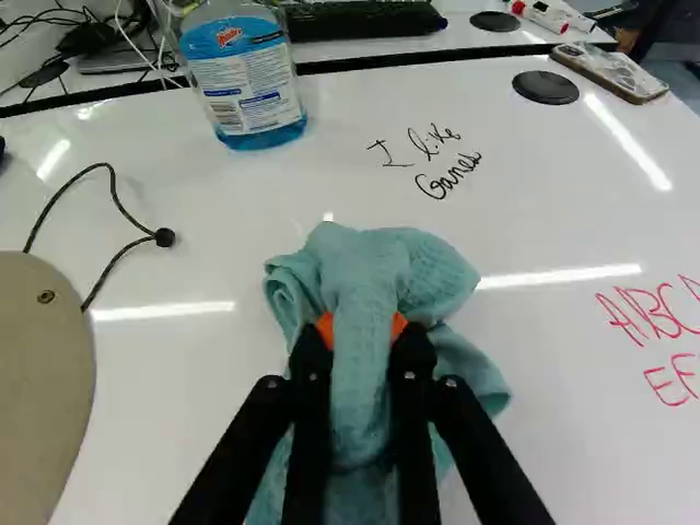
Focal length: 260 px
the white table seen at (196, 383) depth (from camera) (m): 0.18
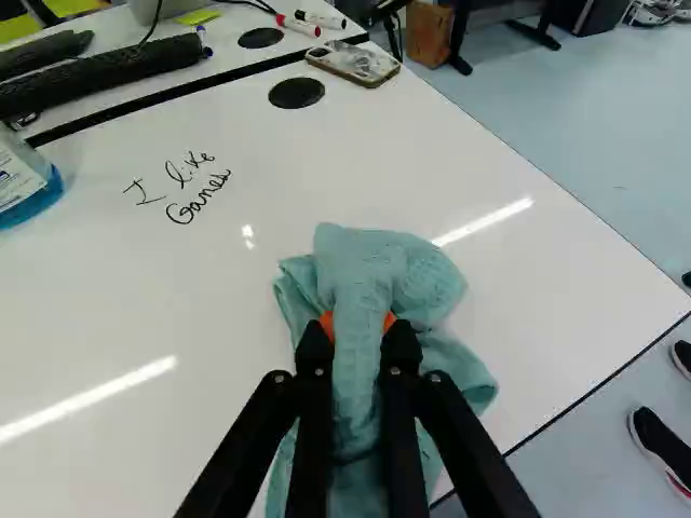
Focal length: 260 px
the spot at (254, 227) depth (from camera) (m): 0.28
